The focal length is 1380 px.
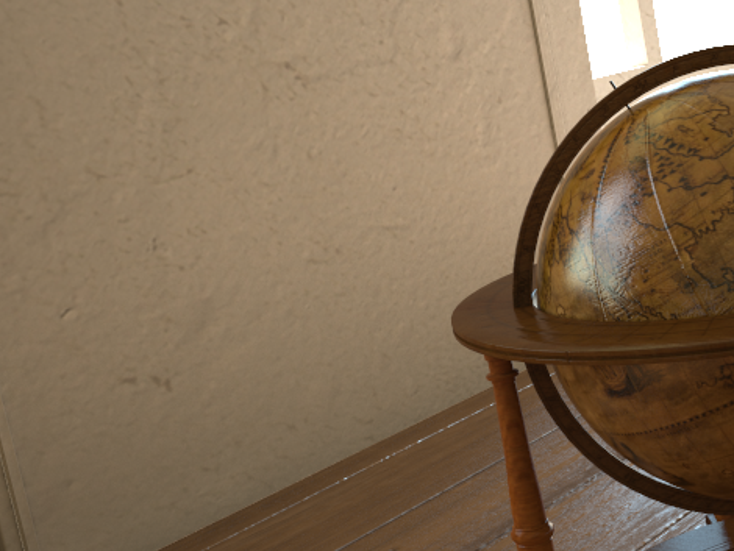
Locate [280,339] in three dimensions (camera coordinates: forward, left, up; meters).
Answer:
(5.35, 0.32, -0.24)

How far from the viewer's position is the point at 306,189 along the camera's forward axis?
5454 millimetres

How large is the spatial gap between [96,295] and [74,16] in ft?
3.08

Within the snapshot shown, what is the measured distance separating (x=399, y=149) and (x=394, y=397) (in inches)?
40.7

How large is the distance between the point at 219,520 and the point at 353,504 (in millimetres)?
513

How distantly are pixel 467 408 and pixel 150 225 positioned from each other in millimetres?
1684

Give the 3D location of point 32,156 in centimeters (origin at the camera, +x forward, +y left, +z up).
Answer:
(465, 108, 39)

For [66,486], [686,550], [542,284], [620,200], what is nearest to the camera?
[620,200]

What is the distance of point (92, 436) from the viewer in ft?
15.7

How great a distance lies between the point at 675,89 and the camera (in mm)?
2757

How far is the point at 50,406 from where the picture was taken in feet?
15.4

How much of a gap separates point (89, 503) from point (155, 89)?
1440 mm

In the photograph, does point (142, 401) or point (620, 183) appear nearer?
point (620, 183)

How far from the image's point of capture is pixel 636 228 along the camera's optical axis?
2562mm

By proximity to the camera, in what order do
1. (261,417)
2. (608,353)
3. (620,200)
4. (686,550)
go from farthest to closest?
(261,417) > (686,550) > (620,200) > (608,353)

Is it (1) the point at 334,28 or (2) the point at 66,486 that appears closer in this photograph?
(2) the point at 66,486

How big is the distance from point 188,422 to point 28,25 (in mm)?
1470

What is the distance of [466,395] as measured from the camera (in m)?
6.06

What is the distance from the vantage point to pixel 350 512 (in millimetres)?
4895

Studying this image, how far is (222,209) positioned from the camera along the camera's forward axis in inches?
204

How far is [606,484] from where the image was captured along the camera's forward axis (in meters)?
4.60

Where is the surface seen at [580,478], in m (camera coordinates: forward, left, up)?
(4.72, -0.73, -0.70)

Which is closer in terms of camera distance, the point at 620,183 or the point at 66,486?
the point at 620,183
